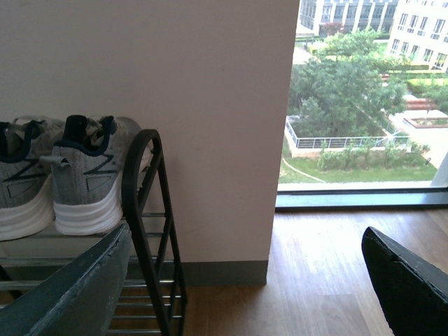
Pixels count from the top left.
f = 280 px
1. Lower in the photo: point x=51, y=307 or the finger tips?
point x=51, y=307
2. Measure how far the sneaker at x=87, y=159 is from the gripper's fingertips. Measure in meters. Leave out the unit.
0.256
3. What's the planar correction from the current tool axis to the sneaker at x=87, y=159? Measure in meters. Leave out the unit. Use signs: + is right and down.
[-0.156, 0.069]
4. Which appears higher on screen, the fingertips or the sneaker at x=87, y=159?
the sneaker at x=87, y=159
